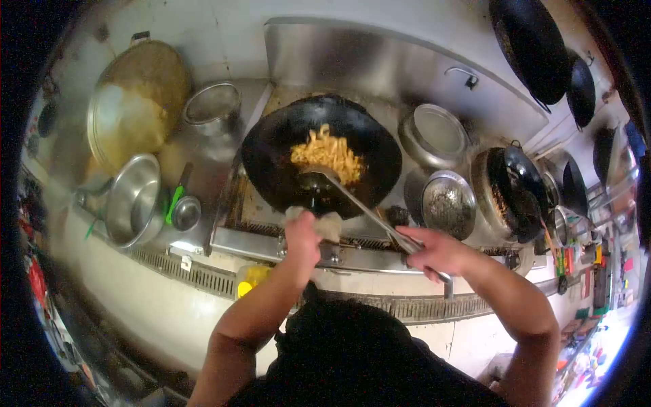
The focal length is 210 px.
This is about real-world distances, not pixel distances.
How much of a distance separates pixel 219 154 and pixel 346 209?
1.846 ft

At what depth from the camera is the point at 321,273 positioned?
1374 millimetres

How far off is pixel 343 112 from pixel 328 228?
498 mm

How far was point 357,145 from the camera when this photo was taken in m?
0.718

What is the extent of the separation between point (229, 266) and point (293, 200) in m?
0.918

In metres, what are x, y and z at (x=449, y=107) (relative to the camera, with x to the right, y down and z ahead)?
(0.568, -0.478, 0.858)

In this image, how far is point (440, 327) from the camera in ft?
4.110

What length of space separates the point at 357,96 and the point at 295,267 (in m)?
0.968

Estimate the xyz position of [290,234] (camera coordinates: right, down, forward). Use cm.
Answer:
(-9.2, 6.4, 40.5)

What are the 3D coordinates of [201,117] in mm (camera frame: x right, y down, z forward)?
(-588, -371, 715)

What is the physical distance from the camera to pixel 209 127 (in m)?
0.733

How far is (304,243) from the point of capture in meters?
0.382

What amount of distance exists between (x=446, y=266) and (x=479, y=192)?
752mm

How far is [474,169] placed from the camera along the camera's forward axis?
0.873 m

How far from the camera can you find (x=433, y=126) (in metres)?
0.840

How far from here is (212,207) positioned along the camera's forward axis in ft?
2.228

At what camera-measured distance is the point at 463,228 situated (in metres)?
0.744
